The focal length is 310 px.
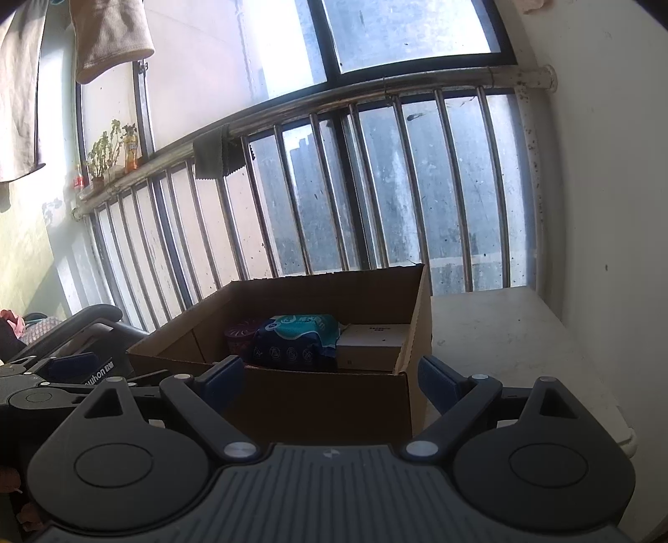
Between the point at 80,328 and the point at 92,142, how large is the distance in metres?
1.32

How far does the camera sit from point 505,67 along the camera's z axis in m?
0.57

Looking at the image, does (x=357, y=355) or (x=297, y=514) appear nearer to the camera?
(x=297, y=514)

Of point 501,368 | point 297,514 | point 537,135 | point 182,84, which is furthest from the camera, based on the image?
point 182,84

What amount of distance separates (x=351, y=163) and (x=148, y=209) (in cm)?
83.2

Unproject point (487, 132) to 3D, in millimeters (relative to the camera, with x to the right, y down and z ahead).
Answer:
(410, -419, 674)

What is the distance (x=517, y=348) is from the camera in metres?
0.32

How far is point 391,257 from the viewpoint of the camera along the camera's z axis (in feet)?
2.98

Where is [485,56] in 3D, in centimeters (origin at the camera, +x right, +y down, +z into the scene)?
(44.1, -67.6, 62.8)

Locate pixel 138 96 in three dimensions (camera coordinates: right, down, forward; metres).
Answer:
(-0.869, -0.867, 0.984)

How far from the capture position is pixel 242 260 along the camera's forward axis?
3.268 feet

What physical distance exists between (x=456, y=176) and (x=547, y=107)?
372 millimetres

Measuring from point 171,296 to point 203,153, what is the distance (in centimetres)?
61.1

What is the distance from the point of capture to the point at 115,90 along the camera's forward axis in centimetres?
100.0

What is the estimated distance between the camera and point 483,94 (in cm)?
63.2

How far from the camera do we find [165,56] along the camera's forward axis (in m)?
0.92

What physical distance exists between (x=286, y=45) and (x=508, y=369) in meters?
1.09

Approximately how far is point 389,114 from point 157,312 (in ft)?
3.94

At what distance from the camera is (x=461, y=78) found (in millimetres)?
618

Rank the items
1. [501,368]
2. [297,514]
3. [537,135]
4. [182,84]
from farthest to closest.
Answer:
[182,84]
[537,135]
[501,368]
[297,514]

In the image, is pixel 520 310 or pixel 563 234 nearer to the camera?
pixel 520 310

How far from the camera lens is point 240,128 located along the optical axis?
827mm
